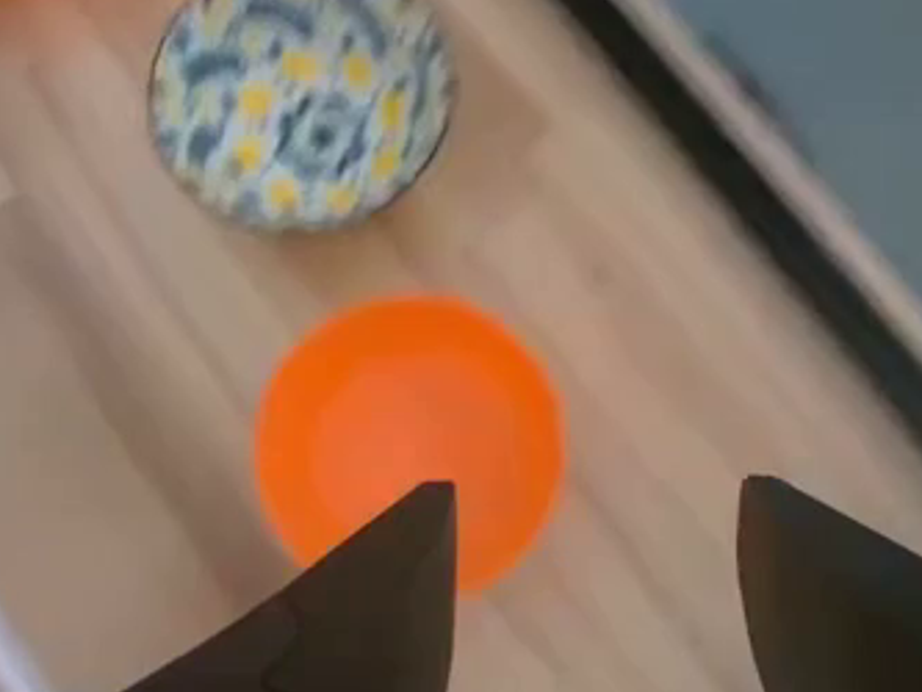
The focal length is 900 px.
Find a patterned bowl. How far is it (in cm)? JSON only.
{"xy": [300, 67], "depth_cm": 40.3}
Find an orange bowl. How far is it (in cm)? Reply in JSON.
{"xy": [411, 399], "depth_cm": 38.8}
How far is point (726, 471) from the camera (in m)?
0.39
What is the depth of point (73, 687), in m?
0.36
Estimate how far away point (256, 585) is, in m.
0.38
